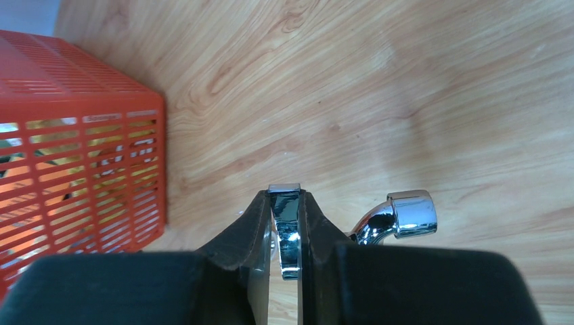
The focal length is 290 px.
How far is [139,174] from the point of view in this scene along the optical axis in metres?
0.41

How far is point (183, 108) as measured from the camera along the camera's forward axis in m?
0.39

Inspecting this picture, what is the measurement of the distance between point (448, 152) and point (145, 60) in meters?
0.41

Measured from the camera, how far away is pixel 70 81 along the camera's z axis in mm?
350

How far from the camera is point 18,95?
27.8cm

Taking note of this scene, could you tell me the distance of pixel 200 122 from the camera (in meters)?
0.37

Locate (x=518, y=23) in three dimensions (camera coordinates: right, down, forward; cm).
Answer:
(12.8, -7.5, 15.8)

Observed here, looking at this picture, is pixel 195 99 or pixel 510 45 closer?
pixel 510 45

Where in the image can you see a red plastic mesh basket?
(81, 135)

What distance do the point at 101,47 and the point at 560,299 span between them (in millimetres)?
651

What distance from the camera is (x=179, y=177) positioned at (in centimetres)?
44.1

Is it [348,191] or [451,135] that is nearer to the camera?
[451,135]

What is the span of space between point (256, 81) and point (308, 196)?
191mm

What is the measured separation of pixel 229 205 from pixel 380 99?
23.8 centimetres

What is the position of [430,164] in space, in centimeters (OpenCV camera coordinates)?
(10.4, 0.3, 20.5)

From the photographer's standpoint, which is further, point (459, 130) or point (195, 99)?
point (195, 99)

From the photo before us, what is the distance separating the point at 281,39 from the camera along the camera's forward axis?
0.851 feet

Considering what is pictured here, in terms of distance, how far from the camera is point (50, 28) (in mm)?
643
